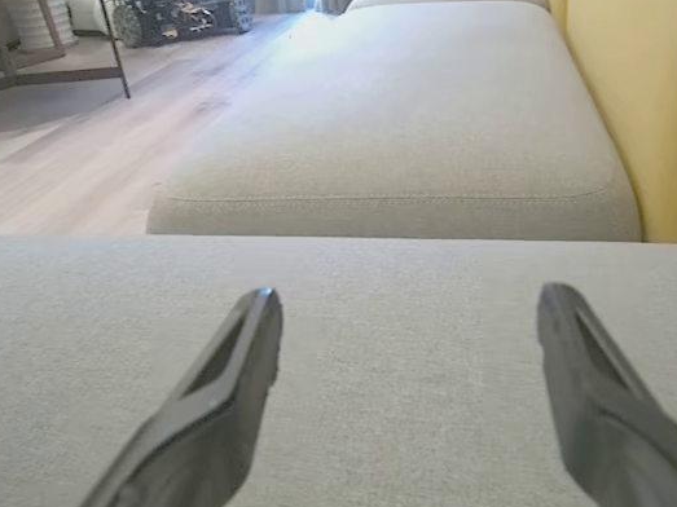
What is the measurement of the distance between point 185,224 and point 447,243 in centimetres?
34.3

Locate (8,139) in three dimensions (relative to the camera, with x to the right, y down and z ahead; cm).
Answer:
(-105.9, -37.0, 215.7)

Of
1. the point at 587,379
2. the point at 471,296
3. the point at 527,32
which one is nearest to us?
the point at 587,379

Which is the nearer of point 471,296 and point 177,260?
point 471,296

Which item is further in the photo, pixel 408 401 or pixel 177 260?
pixel 177 260

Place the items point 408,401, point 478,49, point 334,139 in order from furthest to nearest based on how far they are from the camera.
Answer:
1. point 478,49
2. point 334,139
3. point 408,401

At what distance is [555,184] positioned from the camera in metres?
0.663

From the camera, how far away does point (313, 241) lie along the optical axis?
0.542 meters

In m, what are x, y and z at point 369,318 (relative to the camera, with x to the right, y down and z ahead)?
(0.020, 0.041, 0.403)

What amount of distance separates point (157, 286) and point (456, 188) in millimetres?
334

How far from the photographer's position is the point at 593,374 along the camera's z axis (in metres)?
0.085

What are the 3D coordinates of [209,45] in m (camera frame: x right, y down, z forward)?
(-0.625, -1.015, 3.185)

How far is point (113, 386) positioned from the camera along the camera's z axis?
1.241ft

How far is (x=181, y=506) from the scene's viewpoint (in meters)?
0.073

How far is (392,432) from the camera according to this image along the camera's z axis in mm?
315

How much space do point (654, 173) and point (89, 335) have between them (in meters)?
0.551

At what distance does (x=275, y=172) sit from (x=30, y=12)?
3.011 meters

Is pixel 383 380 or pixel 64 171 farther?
pixel 64 171

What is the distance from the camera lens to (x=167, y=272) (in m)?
0.499

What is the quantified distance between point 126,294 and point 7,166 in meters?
1.688

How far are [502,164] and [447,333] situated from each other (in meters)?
0.358

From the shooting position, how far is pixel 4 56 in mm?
2875

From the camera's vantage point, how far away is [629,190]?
679 millimetres
